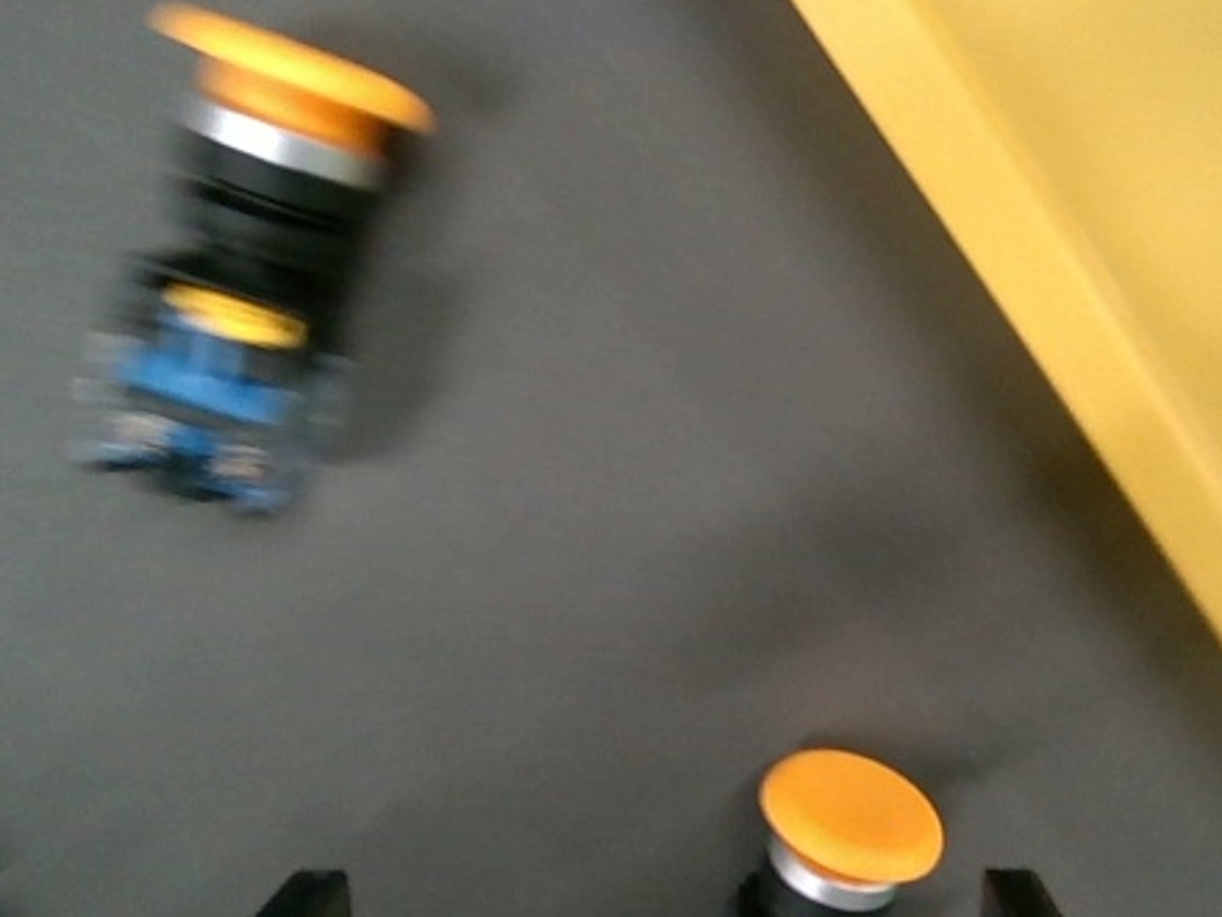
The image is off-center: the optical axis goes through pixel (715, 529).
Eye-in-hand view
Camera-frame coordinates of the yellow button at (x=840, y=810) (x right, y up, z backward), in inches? 1.0, -2.2, -8.5
